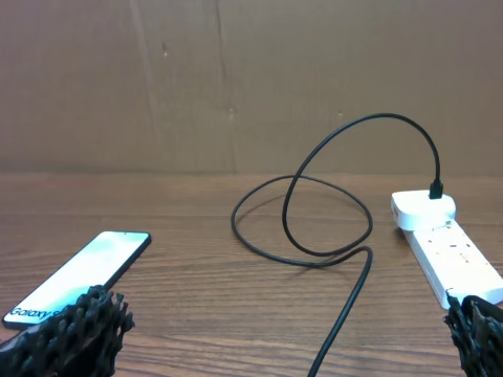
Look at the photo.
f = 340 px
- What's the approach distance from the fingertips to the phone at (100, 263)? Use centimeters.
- 25.0cm.
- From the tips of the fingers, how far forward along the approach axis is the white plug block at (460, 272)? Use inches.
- Looks like 7.9in.
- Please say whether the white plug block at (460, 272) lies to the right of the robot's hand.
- Yes
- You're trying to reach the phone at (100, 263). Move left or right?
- Left, judging by the image.
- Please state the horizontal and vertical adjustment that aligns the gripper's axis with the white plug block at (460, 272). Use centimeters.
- It's 16.5cm right and 14.6cm down.
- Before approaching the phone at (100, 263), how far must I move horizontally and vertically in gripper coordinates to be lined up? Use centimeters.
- The gripper should go 22.9cm left and 17.5cm down.
